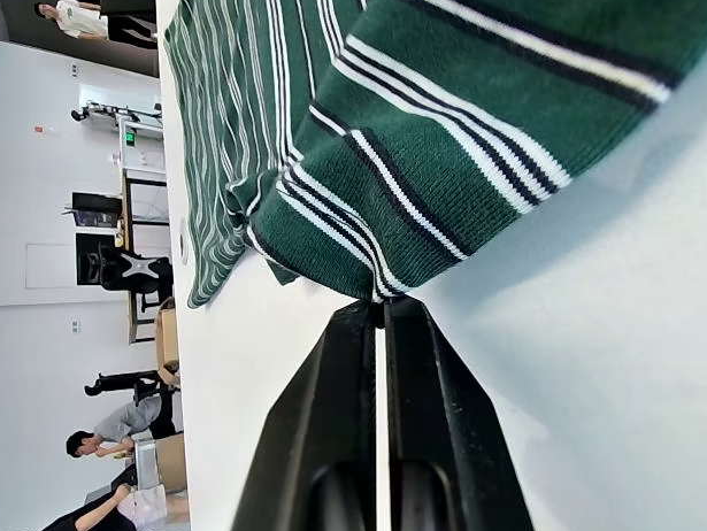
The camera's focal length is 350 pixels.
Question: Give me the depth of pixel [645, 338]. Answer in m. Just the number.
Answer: 0.073

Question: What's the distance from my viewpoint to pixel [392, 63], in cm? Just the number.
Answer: 9.3

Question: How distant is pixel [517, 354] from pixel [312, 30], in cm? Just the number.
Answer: 15.8

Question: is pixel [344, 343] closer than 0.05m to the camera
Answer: no

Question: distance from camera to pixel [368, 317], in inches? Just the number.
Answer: 3.1

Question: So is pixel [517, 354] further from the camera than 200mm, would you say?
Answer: no

